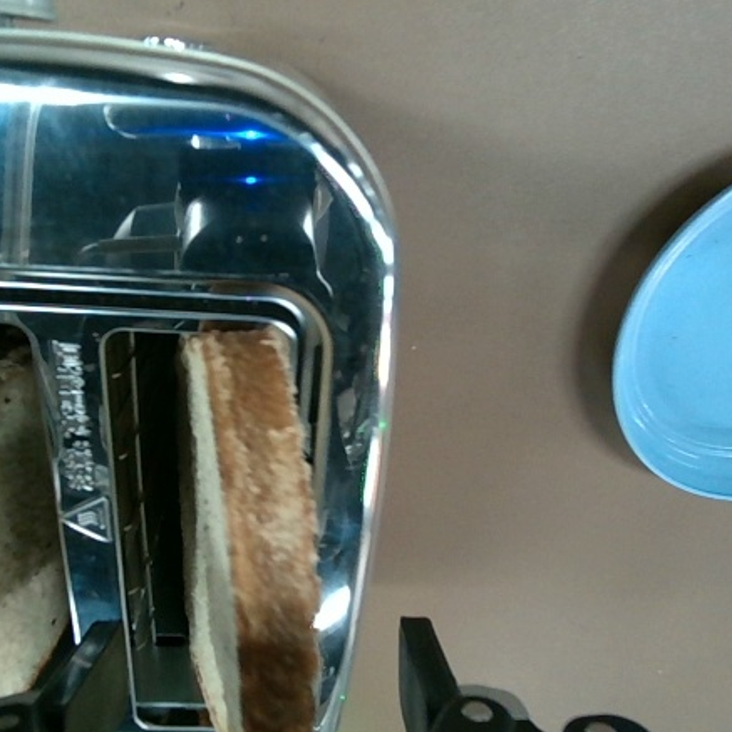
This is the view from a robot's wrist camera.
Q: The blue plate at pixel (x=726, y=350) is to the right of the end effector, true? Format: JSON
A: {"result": true}
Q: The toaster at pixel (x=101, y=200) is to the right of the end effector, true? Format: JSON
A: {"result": false}
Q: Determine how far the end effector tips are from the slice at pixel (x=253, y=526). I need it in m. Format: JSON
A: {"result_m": 0.062}
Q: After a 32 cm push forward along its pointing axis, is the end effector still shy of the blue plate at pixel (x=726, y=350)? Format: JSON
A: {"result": false}
